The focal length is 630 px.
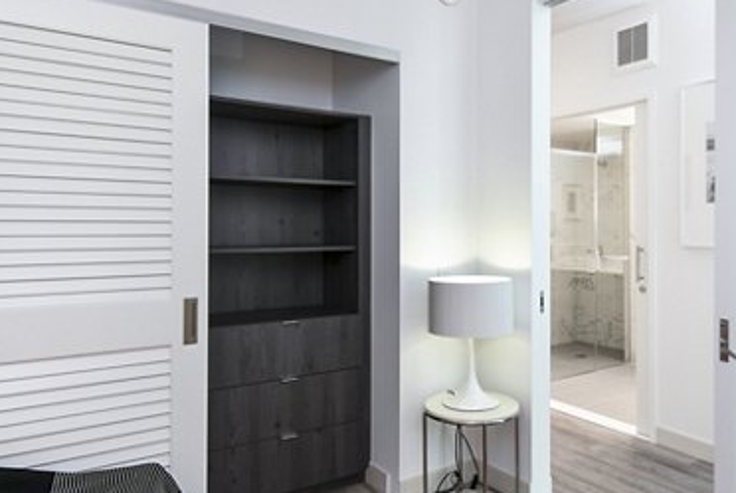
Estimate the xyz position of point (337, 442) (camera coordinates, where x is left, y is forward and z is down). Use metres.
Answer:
(0.15, 3.10, 0.98)

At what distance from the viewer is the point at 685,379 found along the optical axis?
349 centimetres

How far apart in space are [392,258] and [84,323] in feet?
4.46

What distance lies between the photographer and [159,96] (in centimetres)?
240

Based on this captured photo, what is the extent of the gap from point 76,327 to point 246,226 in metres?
1.23

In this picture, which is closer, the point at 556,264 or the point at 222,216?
the point at 222,216

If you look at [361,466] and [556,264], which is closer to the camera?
[361,466]

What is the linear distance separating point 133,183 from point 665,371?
3.08m

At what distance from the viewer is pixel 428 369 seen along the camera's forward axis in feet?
10.0

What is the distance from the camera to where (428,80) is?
309cm

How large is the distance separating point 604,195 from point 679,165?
1282 millimetres

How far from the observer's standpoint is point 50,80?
2221 millimetres

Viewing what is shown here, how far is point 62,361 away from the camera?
222 centimetres

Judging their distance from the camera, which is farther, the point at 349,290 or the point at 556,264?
the point at 556,264

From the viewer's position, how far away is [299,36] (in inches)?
108

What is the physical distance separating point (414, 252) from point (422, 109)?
0.68 metres

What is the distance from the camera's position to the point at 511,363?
3.00 m

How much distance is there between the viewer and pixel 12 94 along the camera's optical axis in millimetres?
2169

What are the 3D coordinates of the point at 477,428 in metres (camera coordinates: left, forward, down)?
(-0.57, 3.17, 0.95)

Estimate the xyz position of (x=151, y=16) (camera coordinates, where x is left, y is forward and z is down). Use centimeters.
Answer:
(76, 239, -81)

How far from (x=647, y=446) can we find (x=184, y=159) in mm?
3077

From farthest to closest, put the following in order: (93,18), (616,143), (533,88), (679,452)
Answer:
(616,143), (679,452), (533,88), (93,18)

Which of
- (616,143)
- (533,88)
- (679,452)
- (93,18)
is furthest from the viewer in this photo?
(616,143)
